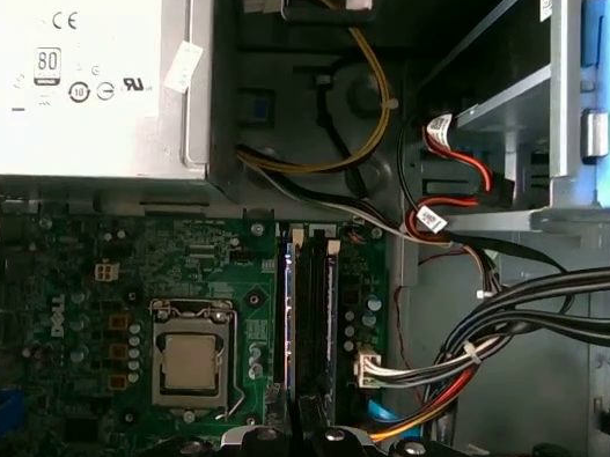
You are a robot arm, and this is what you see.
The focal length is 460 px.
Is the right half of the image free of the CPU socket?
Yes
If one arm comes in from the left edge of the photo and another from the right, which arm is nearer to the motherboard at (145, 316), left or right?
Left
